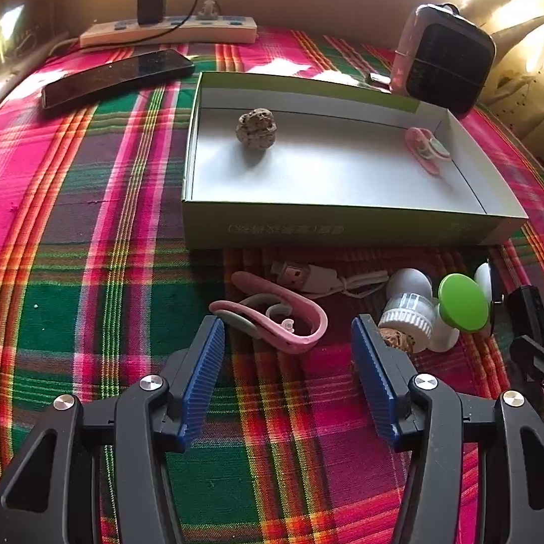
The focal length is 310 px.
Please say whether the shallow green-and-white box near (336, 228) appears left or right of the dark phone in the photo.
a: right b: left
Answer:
a
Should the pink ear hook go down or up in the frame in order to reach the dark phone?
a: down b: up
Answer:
b
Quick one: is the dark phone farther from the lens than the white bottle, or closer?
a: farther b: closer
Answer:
a
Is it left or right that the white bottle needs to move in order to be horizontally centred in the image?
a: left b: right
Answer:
a
